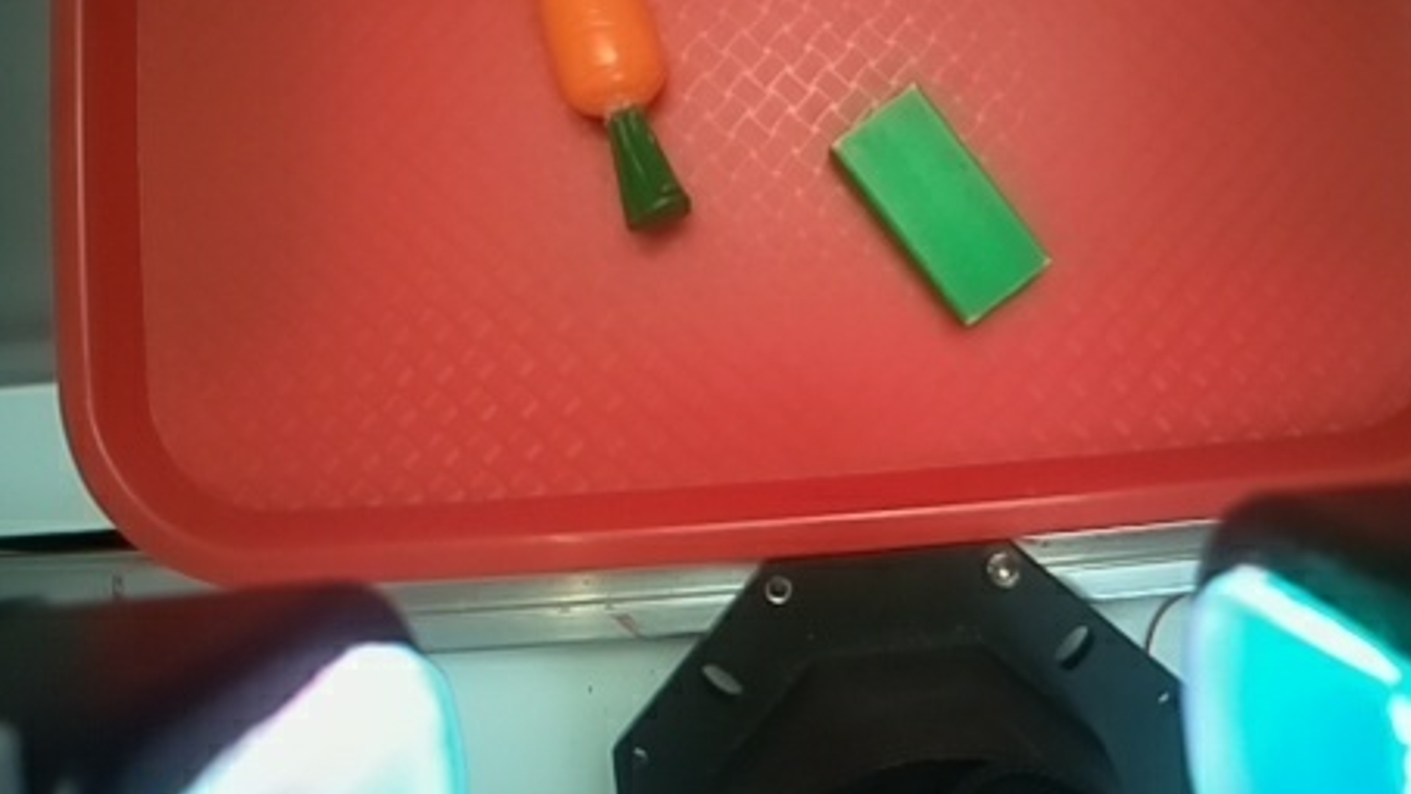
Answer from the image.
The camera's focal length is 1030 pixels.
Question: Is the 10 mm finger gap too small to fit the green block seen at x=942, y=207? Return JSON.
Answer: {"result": true}

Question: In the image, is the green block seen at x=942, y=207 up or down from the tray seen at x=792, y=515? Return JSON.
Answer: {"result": "up"}

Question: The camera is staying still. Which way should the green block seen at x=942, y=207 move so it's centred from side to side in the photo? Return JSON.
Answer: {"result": "left"}

